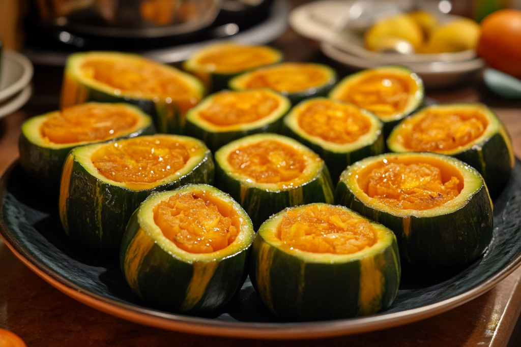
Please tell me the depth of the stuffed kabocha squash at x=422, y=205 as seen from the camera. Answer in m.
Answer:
0.475
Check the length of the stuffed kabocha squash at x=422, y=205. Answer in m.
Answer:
0.095
